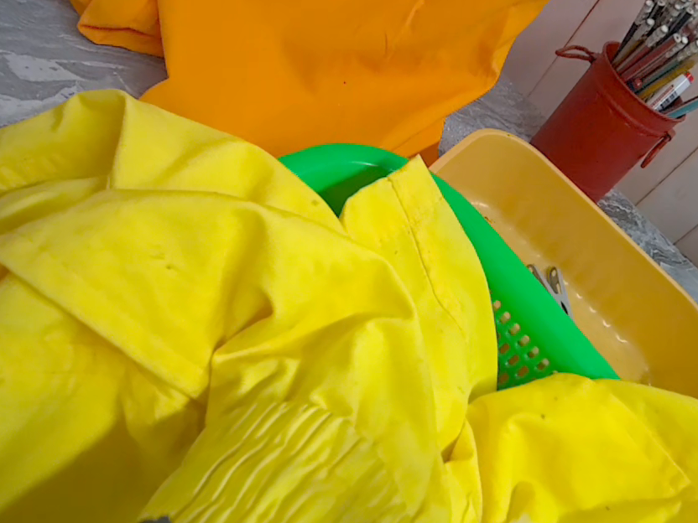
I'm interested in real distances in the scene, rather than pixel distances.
Point (691, 368) and point (67, 222) sit about 40.3cm from each other.
The camera sees point (47, 85) at a depth of 35.0cm.
The range from the camera to point (632, 226) is 54.2cm.
A straight line from point (632, 226) to point (456, 254) would be 36.8cm long.
The distance from point (278, 187) to point (51, 359) is 8.9cm.
